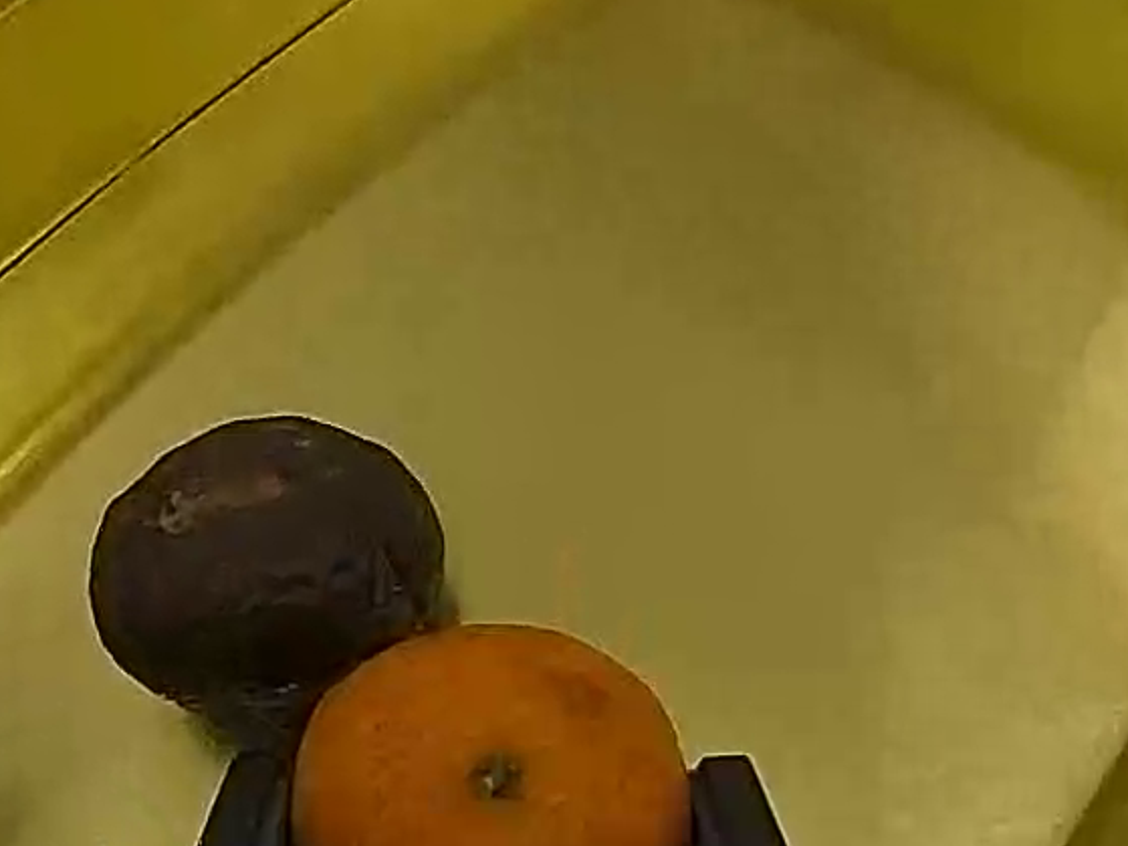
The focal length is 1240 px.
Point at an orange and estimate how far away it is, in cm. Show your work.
Pixel: (493, 820)
Edges: (293, 803), (686, 833)
Apparent size = sqrt((686 - 293)^2 + (833 - 803)^2) = 394 px
Physical size ≈ 3.5 cm
Distance = focal length * physical size / apparent size = 1240 * 3.5 / 394 = 11.0 cm
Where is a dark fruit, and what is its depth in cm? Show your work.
Pixel: (269, 558)
Edges: (127, 673), (402, 462)
Apparent size = sqrt((402 - 127)^2 + (673 - 462)^2) = 347 px
Physical size ≈ 3.8 cm
Distance = focal length * physical size / apparent size = 1240 * 3.8 / 347 = 13.6 cm
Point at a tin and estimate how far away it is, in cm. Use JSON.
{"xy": [130, 69], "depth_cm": 17.4}
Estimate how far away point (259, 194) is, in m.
0.184
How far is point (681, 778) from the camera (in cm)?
10.8
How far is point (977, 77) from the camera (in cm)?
18.8
